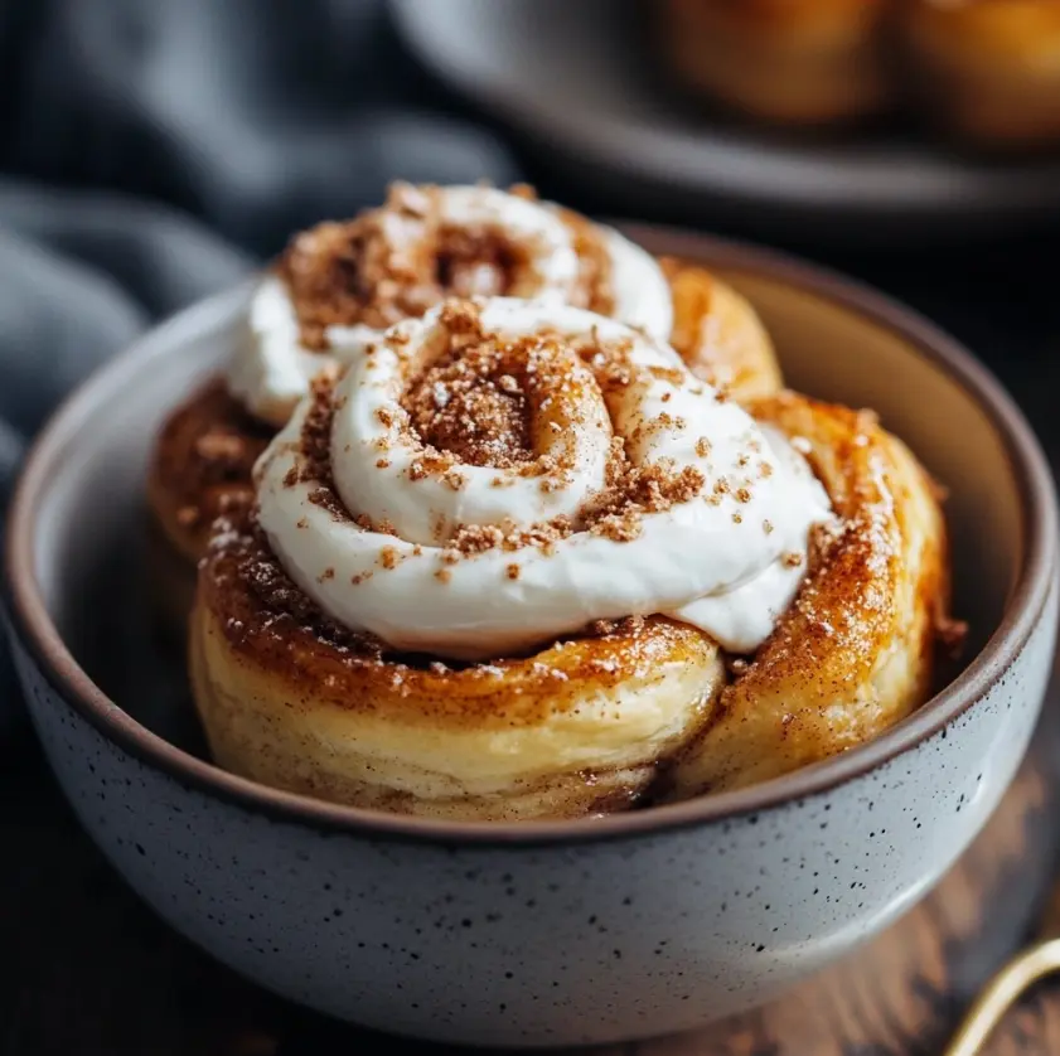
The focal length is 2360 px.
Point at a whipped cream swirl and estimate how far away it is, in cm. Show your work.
Pixel: (543, 504)
Edge pixels: (256, 474), (826, 504)
Size in the image = √((826 − 256)² + (504 − 474)²) = 571 px
Real size ≈ 7.4 cm
Distance from the camera = focal length × real size / size in the image = 2360 × 7.4 / 571 = 30.6 cm
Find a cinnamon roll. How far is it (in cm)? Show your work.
Pixel: (553, 575)
Edge pixels: (195, 605), (942, 539)
Size in the image = √((942 − 195)² + (605 − 539)²) = 750 px
Real size ≈ 9.8 cm
Distance from the camera = focal length × real size / size in the image = 2360 × 9.8 / 750 = 30.8 cm
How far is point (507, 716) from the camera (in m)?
0.296
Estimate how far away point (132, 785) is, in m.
0.302
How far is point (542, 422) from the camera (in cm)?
31.4
